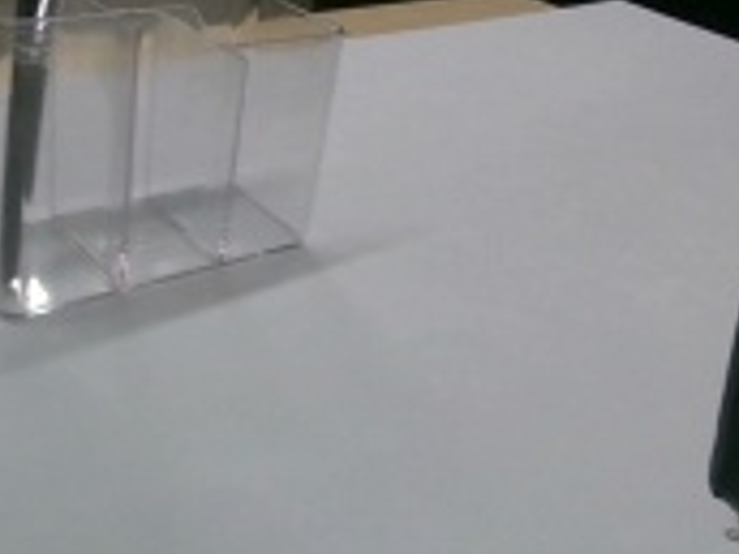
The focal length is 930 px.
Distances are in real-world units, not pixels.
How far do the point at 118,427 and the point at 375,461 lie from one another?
74 mm

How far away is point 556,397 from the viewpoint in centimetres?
31.3

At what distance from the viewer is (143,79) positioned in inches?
10.72

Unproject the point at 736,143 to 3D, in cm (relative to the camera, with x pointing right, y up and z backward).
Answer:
(19.1, 7.2, -54.2)

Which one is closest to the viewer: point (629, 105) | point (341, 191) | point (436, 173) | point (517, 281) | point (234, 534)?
point (234, 534)

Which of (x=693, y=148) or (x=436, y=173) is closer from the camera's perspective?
(x=436, y=173)

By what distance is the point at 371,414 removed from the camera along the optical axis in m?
0.287

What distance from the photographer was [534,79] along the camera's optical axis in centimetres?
57.9

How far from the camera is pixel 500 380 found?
1.033 feet

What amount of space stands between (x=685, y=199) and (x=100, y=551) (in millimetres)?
337

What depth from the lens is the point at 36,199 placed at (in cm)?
26.8

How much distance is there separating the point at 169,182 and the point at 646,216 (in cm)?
23.4

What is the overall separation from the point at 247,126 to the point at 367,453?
4.55 inches

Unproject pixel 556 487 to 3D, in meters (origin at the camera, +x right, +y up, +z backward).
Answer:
(0.050, -0.059, -0.276)

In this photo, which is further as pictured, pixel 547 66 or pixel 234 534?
pixel 547 66

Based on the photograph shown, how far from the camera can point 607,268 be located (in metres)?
0.394

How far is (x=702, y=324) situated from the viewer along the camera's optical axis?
1.215 ft

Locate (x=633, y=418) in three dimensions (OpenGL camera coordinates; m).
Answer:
(0.080, -0.044, -0.312)

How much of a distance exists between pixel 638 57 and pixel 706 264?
0.274 meters

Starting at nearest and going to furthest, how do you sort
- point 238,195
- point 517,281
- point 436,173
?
point 238,195 < point 517,281 < point 436,173

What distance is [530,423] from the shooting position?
299 mm

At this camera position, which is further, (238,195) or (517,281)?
(517,281)

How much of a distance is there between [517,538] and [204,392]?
9.6cm
